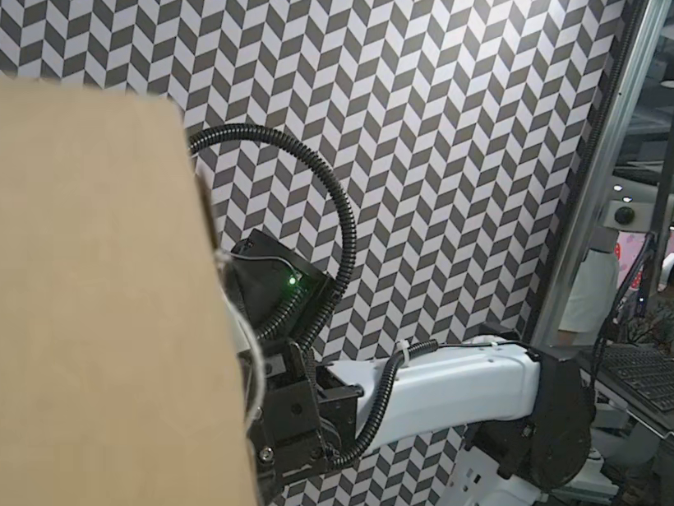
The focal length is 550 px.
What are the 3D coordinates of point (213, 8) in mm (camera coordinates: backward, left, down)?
(-688, 154, -275)

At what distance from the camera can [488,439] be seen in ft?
1.620

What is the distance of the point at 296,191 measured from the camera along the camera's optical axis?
2.461 feet

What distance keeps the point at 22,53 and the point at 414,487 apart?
789 millimetres

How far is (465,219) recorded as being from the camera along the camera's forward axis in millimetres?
852

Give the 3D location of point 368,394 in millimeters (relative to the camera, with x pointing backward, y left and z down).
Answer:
(-396, -20, 96)

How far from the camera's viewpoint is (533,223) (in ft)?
2.917

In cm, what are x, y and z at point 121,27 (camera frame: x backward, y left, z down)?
(-65.3, 26.0, -25.0)

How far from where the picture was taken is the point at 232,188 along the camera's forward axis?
2.361 ft

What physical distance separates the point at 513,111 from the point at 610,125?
12.8 cm

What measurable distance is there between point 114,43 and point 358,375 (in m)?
0.492

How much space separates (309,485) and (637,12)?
757 mm

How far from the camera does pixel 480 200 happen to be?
854 millimetres

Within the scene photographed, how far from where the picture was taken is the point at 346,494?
2.740 feet

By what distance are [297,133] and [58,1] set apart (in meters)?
0.323

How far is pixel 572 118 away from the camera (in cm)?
88.2

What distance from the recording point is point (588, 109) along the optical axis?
2.918 feet
